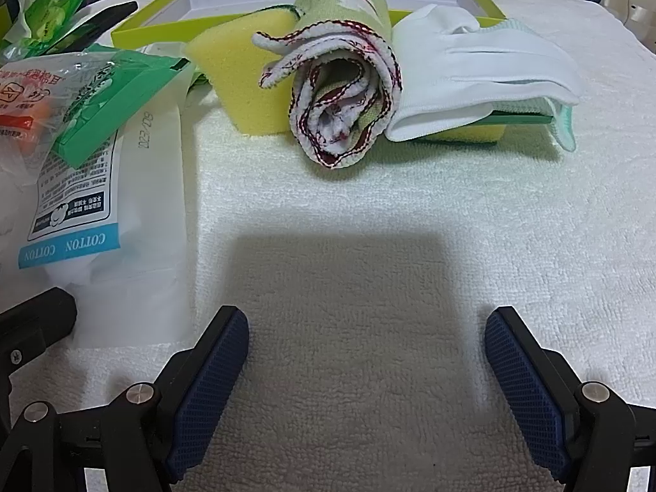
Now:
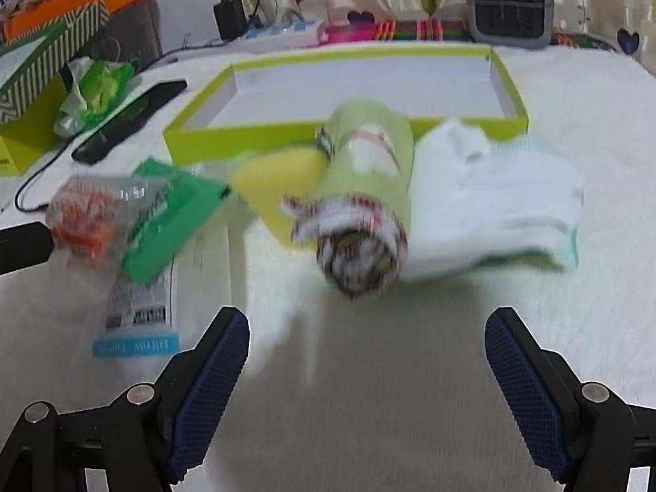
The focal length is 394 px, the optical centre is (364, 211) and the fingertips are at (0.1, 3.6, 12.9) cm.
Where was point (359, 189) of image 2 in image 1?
[349, 19]
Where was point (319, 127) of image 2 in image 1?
[287, 5]
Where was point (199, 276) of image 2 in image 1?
[145, 157]
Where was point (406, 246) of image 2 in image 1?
[399, 92]
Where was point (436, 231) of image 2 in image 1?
[428, 88]
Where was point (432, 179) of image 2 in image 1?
[416, 49]
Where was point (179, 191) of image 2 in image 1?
[126, 67]
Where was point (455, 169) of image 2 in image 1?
[441, 39]
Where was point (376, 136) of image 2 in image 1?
out of view
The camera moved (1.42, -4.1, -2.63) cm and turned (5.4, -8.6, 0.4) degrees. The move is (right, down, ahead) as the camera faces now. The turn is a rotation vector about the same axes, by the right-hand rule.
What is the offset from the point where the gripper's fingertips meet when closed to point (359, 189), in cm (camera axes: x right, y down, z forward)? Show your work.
Same point in image 1: (349, 19)
Lens distortion: too large to triangulate
Estimated depth ~ 14.4 cm
Right of the camera = (x - centre x) * depth / focal length = (359 - 364) * 14.4 / 394 = -0.2 cm
Down from the camera = (y - centre y) * depth / focal length = (189 - 211) * 14.4 / 394 = -0.8 cm
Offset = (right, down, depth) - fingertips = (-0.2, -0.8, 14.4) - (0.1, 3.6, 12.9) = (-0.3, -4.4, 1.5) cm
Between the fingers? no
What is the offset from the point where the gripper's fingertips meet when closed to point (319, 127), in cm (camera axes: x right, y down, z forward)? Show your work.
Same point in image 1: (287, 5)
Lens distortion: too large to triangulate
Estimated depth ~ 26.2 cm
Right of the camera = (x - centre x) * depth / focal length = (319 - 364) * 26.2 / 394 = -3.0 cm
Down from the camera = (y - centre y) * depth / focal length = (127 - 211) * 26.2 / 394 = -5.6 cm
Offset = (right, down, depth) - fingertips = (-3.0, -5.6, 26.2) - (0.1, 3.6, 12.9) = (-3.1, -9.2, 13.3) cm
Between the fingers? no
